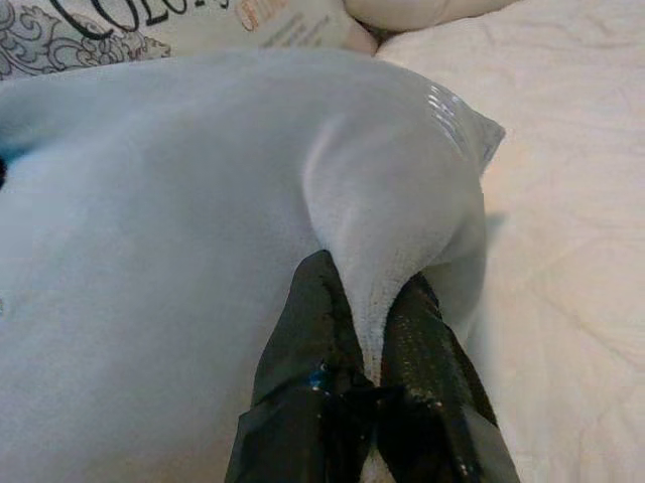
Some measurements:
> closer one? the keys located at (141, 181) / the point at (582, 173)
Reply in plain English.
I don't see the keys anywhere in the frame.
> Give me the depth of the pillow located at (181, 221). Reply in plain English.
I'd say 10 cm.
